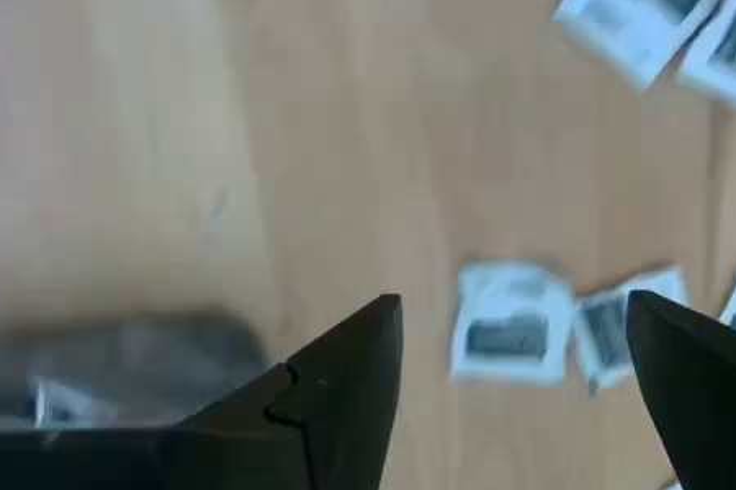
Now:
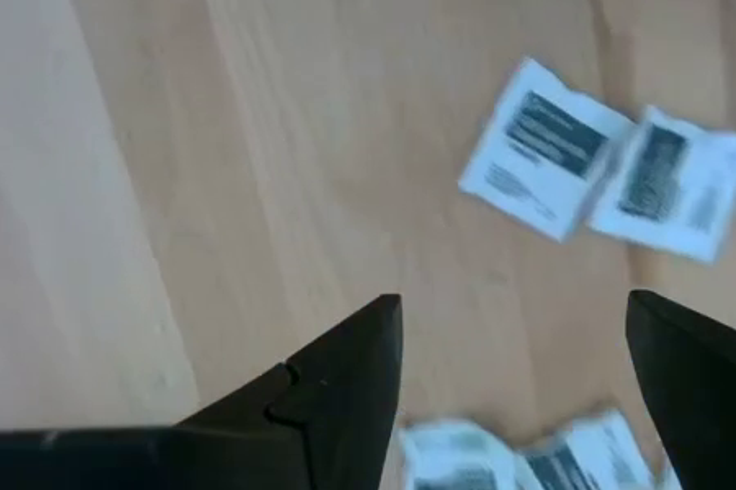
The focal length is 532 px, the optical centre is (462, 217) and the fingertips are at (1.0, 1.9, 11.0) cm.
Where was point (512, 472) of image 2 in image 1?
[567, 322]
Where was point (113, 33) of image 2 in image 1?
out of view
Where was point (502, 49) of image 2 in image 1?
out of view
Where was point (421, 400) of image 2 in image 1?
[484, 245]
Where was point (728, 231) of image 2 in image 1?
out of view
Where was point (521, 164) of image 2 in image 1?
out of view
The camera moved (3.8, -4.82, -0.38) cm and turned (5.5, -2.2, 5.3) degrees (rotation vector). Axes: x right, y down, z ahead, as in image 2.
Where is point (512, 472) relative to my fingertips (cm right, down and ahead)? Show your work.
Match in image 1: (567, 322)
Lens distortion: small
Corrected for the turn = (567, 322) rotated by (-5.5, 2.2, -5.3) degrees = (603, 366)
Shift in y = 366 - 472 = -106 px
Pixels from centre = 366 - 217 = 149 px
Depth = (focal length * move down - pixels from centre * move ahead) / shift = (532 * (-4.82) - 149 * (-0.38)) / (-106) = (-2564.24 - (-56.62)) / (-106) = -2507.62 / (-106) = 23.7 cm
Right of the camera = (x - centre x) * depth / focal length = (512 - 462) * 23.7 / 532 = 2.2 cm
Down from the camera = (y - centre y) * depth / focal length = (472 - 217) * 23.7 / 532 = 11.4 cm
From the fingertips = (right, down, depth) - fingertips = (2.2, 11.4, 23.7) - (1.0, 1.9, 11.0) = (1.2, 9.5, 12.7) cm
Between the fingers? no
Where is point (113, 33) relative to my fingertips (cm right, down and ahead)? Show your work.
Match in image 1: out of view, so can't triangulate
Depth by eye ~ 19.1 cm
Right of the camera ~ -12.7 cm
Down from the camera ~ -6.7 cm
From the fingertips = (right, down, depth) - fingertips = (-12.7, -6.7, 19.1) - (1.0, 1.9, 11.0) = (-13.7, -8.6, 8.1) cm
Between the fingers? no
